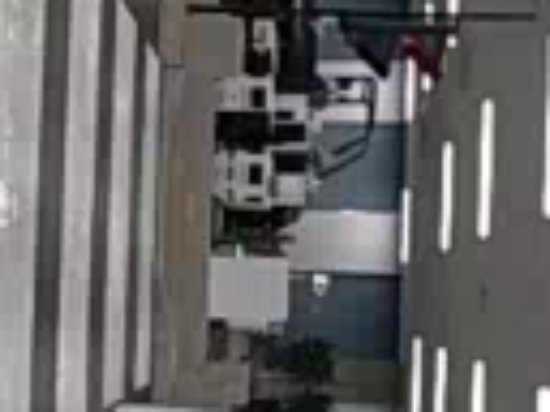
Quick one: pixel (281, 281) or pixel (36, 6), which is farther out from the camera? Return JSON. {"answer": "pixel (281, 281)"}
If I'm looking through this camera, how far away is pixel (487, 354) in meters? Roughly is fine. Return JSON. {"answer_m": 8.5}
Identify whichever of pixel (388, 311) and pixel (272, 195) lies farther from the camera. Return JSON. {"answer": "pixel (388, 311)"}
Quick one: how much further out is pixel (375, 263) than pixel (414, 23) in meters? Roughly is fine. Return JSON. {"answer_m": 5.7}
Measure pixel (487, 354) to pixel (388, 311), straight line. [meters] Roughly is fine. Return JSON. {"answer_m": 4.1}
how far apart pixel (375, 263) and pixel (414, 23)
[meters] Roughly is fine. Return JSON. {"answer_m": 6.1}
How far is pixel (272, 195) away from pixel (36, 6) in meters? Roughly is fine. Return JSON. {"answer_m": 6.3}
